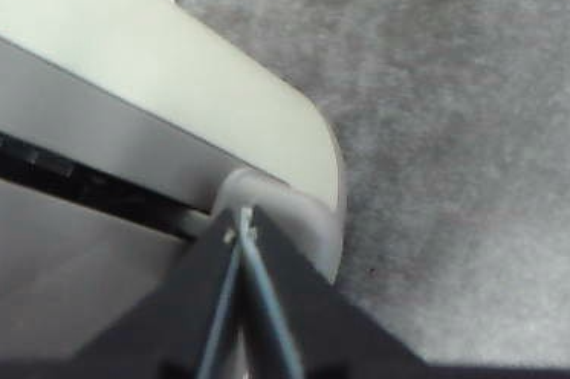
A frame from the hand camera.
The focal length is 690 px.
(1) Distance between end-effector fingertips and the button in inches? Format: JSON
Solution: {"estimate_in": 1.3}
